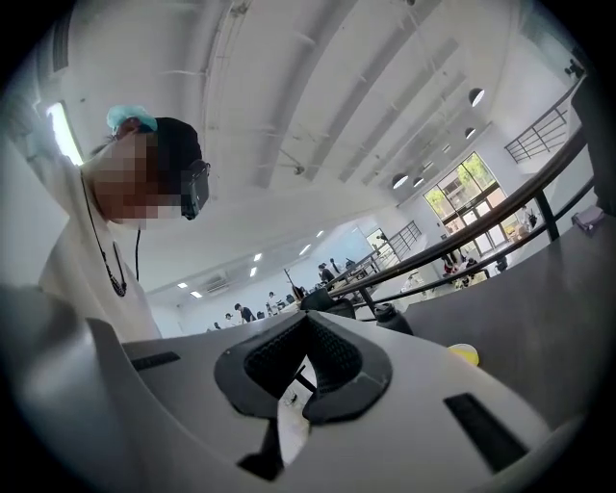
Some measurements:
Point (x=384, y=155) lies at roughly 3.75m from the camera.
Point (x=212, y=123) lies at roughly 1.31m from the camera.
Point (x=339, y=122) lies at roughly 2.42m from the camera.
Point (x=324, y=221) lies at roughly 3.38m from the camera.
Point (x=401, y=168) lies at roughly 4.53m from the camera.
